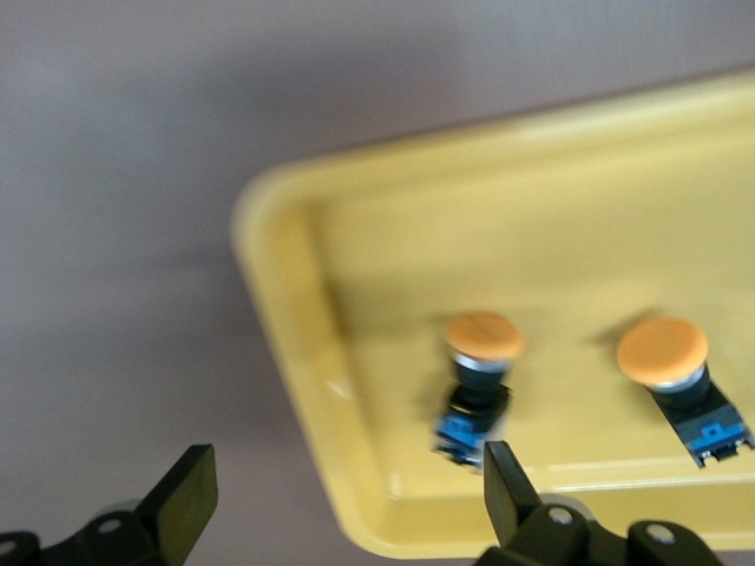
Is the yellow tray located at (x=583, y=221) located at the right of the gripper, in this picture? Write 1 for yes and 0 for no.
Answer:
1
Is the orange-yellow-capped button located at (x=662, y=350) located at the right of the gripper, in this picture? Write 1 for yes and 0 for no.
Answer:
1
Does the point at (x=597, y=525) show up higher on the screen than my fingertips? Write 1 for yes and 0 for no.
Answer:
0
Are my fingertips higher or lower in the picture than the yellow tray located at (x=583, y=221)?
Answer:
lower
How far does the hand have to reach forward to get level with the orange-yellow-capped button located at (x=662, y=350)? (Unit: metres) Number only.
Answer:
0.061
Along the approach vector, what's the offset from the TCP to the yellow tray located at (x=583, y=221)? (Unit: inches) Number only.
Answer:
2.8
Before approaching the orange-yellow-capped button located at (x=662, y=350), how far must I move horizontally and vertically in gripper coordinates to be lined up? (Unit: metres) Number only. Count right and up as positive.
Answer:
0.151, 0.020
